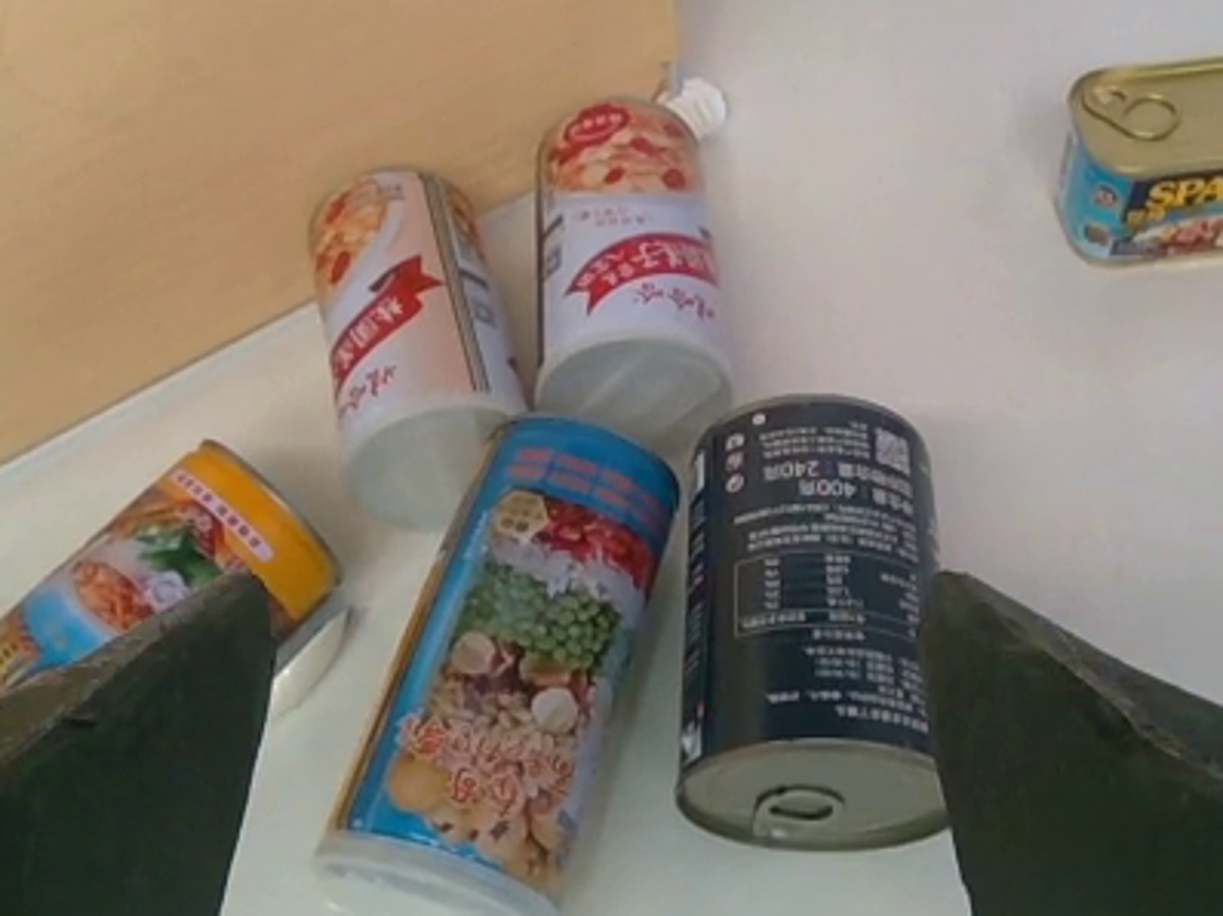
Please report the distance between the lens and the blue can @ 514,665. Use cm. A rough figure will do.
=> About 32 cm.
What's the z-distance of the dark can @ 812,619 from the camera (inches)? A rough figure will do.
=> About 12 in.
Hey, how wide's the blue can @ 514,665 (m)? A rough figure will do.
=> About 0.06 m.
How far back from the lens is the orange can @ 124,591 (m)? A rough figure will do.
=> About 0.35 m.
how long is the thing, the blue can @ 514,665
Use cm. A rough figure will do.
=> About 14 cm.
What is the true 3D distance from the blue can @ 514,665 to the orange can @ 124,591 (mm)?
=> About 119 mm.
